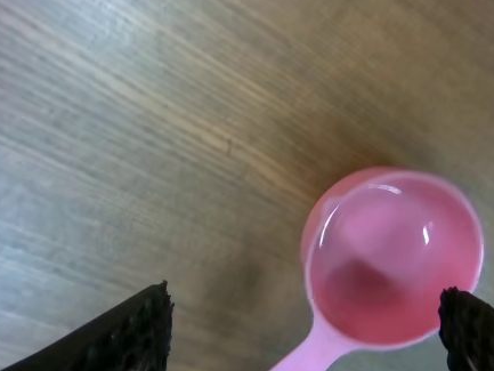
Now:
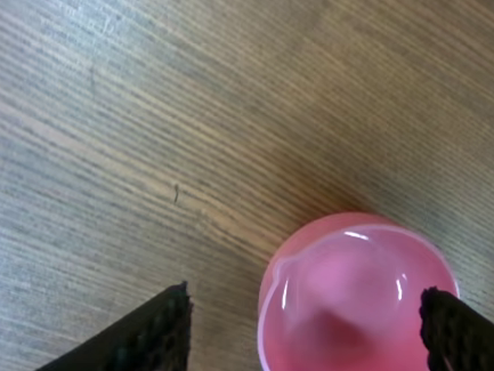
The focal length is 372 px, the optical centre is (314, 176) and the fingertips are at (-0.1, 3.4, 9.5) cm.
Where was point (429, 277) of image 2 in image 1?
[457, 229]
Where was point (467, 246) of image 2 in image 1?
[488, 205]
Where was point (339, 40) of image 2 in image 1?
[380, 9]
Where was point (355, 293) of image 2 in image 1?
[385, 244]
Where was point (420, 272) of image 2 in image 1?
[448, 223]
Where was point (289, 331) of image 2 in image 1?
[324, 277]
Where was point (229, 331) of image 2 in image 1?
[272, 275]
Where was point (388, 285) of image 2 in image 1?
[415, 235]
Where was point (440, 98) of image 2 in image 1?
[470, 66]
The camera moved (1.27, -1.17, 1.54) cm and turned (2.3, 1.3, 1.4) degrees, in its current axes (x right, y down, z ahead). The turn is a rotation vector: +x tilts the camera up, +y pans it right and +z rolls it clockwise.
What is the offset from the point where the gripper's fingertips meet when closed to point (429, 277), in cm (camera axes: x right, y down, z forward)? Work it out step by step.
Match in image 1: (457, 229)
Lens distortion: small
With the camera's turn undone = (457, 229) rotated by (-2.3, -1.3, -1.4) degrees = (450, 240)
Shift in y = 240 - 277 = -37 px
Pixels from centre = 240 - 176 = 64 px
Depth = (focal length · move down - pixels from centre · move ahead) / shift = (372 · (-1.17) - 64 · 1.54) / (-37) = (-435.24 - 98.56) / (-37) = -533.8 / (-37) = 14.4 cm
Right of the camera = (x - centre x) · depth / focal length = (429 - 314) · 14.4 / 372 = 4.5 cm
Down from the camera = (y - centre y) · depth / focal length = (277 - 176) · 14.4 / 372 = 3.9 cm
Offset = (right, down, depth) - fingertips = (4.5, 3.9, 14.4) - (-0.1, 3.4, 9.5) = (4.6, 0.5, 4.9) cm
Between the fingers? no
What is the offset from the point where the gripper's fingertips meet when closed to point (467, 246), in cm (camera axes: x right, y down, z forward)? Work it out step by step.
Match in image 1: (488, 205)
Lens distortion: small
With the camera's turn undone = (488, 205) rotated by (-2.3, -1.3, -1.4) degrees = (479, 216)
Shift in y = 216 - 246 = -30 px
Pixels from centre = 216 - 176 = 40 px
Depth = (focal length · move down - pixels from centre · move ahead) / shift = (372 · (-1.17) - 40 · 1.54) / (-30) = (-435.24 - 61.6) / (-30) = -496.84 / (-30) = 16.6 cm
Right of the camera = (x - centre x) · depth / focal length = (467 - 314) · 16.6 / 372 = 6.8 cm
Down from the camera = (y - centre y) · depth / focal length = (246 - 176) · 16.6 / 372 = 3.1 cm
Offset = (right, down, depth) - fingertips = (6.8, 3.1, 16.6) - (-0.1, 3.4, 9.5) = (6.9, -0.3, 7.1) cm
Between the fingers? no
